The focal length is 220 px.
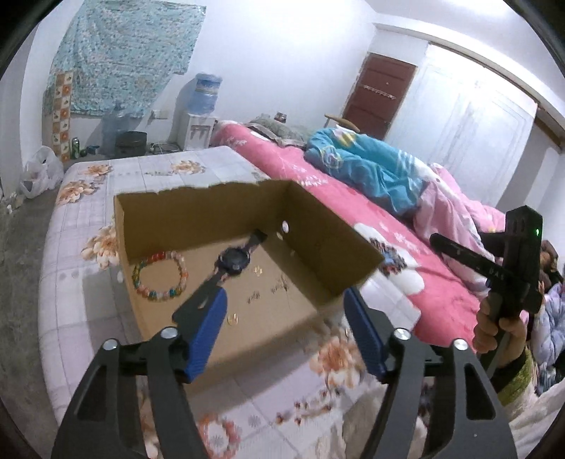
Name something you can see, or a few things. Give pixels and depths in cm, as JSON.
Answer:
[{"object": "dark watch", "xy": [233, 263], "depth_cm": 31.7}, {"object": "floral mat", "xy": [159, 170], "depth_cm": 49.4}, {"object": "open cardboard box", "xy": [318, 226], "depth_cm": 35.9}]

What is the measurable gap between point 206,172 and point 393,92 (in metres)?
2.840

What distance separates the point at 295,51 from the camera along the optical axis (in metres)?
1.731

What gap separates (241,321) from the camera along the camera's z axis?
0.260m

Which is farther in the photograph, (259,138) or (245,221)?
(259,138)

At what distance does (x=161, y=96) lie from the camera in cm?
140.3

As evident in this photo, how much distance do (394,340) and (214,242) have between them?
1.073 feet

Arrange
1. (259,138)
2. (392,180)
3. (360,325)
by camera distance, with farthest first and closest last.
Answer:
1. (259,138)
2. (392,180)
3. (360,325)

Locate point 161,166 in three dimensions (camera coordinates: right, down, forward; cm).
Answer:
(-33.9, -20.0, 51.1)

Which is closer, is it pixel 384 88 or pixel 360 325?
pixel 360 325

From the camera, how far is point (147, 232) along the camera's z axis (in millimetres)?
255

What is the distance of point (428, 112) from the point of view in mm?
1863

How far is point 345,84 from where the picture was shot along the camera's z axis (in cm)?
239.3

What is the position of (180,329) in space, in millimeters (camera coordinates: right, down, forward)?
(-42, 36, 75)

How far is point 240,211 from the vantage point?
13.90 inches

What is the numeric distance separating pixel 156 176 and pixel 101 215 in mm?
198

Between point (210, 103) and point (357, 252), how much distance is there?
193.0cm

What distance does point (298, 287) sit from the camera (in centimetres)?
34.0
